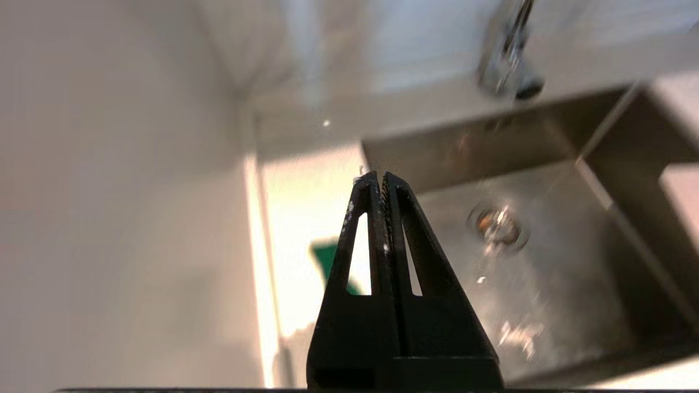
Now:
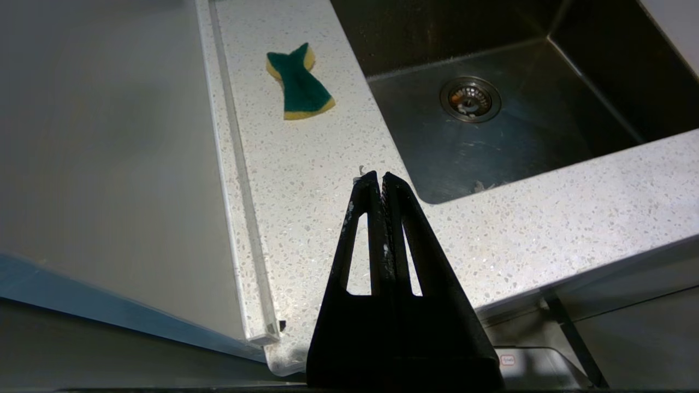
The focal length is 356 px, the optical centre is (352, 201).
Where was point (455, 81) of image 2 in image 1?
[486, 203]
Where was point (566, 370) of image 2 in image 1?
out of view
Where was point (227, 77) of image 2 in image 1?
[276, 276]
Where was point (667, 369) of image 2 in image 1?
out of view
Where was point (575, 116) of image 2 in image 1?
[604, 253]
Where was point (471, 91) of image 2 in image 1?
[500, 216]
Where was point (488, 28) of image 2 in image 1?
[519, 156]
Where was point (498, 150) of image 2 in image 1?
[523, 286]
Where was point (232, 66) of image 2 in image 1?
[281, 261]
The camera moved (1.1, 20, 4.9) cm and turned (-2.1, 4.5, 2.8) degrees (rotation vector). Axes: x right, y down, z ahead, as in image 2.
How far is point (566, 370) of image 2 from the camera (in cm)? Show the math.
In image 1: out of view, so can't triangulate
Depth by eye ≈ 83.6 cm
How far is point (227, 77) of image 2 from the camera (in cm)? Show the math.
In image 1: (276, 276)
Lens distortion: small
Without the rotation = (276, 276) rotated by (2.1, -4.5, -2.8) degrees = (250, 268)
Disparity in y = 268 - 77 = 191 px
Pixels from centre = 268 - 201 = 67 px
Depth = (focal length × move down - pixels from centre × move ahead) / disparity = (356 × 20 - 67 × 4.9) / 191 = (7120 - 328.3) / 191 = 6791.7 / 191 = 35.6 cm
